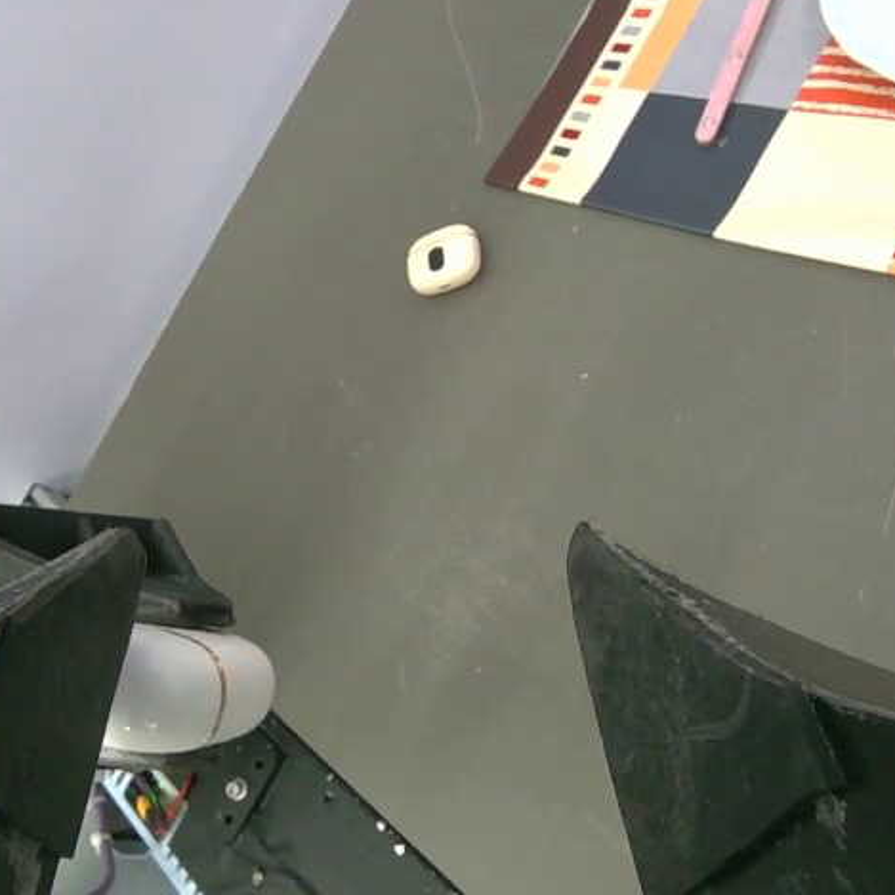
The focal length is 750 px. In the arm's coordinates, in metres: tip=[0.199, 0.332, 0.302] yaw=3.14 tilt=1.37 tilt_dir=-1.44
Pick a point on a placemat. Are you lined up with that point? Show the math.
Placemat: at (838, 165)
Where the gripper would land if lowered straight down: (673, 700)
Offset right in the picture ≈ 0.140 m
Offset up in the picture ≈ 0.269 m
Picture right, in the arm's axes = (cos(yaw), sin(yaw)) = (cos(3.14), sin(3.14)) = (-1.000, 0.002)
Picture up, in the arm's axes = (-sin(yaw), cos(yaw)) = (-0.002, -1.000)
Move = offset right * picture right + offset up * picture up = 0.140 * (-1.000, 0.002) + 0.269 * (-0.002, -1.000) = (-0.141, -0.269) m
Goal = tip + move = (0.199, 0.332) + (-0.141, -0.269) = (0.058, 0.063) m
Length of the move = sqrt((-0.141)^2 + (-0.269)^2) = 0.304 m
Lined up (within 0.02 m)? 0.304 >= 0.02, so no
